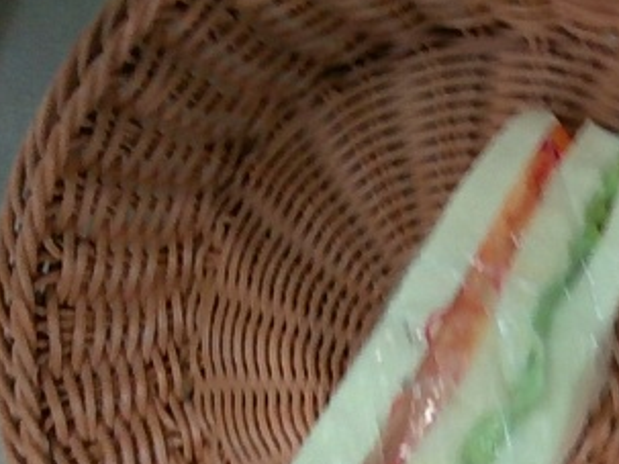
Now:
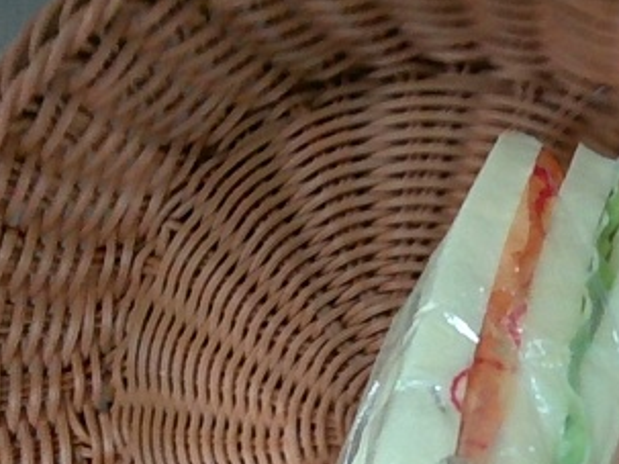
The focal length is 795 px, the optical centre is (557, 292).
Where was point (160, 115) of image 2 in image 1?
[202, 116]
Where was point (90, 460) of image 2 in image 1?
[182, 448]
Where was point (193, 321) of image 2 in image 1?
[257, 307]
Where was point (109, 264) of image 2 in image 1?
[173, 263]
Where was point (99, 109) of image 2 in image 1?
[146, 118]
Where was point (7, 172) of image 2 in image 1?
[73, 188]
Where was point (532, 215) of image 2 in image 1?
moved
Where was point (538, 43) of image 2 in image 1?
out of view
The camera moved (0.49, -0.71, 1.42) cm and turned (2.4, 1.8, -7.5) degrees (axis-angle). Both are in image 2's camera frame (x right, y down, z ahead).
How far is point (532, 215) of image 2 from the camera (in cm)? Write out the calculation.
In image 1: it moved, so can't triangulate
Estimated depth ≈ 15.9 cm
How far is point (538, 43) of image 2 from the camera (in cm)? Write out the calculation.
In image 1: out of view, so can't triangulate
Estimated depth ≈ 20.6 cm
